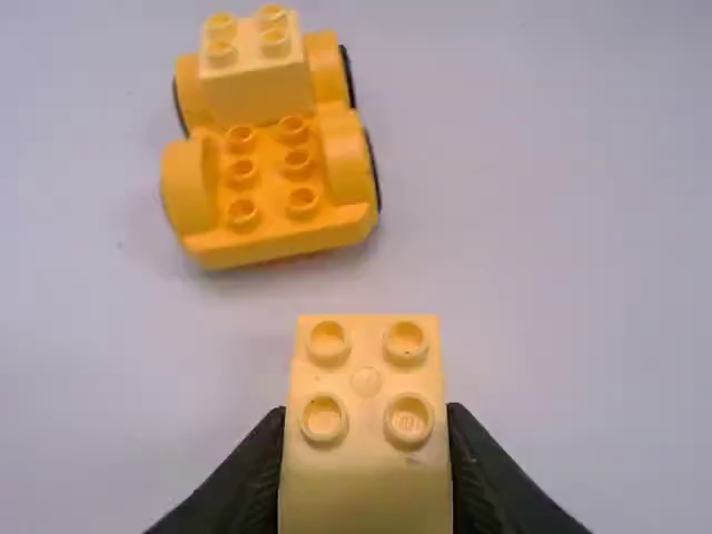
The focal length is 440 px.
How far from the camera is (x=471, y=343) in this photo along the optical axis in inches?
4.57

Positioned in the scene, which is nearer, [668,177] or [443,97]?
[668,177]

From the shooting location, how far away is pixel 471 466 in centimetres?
6.9

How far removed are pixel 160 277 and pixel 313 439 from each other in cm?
8.1

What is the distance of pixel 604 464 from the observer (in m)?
0.10

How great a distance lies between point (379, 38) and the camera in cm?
20.4

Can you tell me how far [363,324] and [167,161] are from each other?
70mm

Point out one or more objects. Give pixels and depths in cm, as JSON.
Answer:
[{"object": "pale yellow block", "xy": [254, 72], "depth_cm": 12.7}]

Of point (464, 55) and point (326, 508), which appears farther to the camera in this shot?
point (464, 55)

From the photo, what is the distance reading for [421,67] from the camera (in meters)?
0.19

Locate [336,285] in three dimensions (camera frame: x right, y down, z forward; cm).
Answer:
(-0.9, 0.4, 12.9)

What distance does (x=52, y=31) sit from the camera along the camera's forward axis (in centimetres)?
23.0

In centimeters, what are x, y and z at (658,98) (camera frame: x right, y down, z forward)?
(11.3, -6.7, 16.6)

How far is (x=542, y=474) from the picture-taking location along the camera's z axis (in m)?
0.10

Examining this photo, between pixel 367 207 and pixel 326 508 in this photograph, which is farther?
pixel 367 207

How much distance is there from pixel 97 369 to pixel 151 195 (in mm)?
66

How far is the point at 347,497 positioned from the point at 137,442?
5.9 centimetres

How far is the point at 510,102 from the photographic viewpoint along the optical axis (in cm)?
17.1
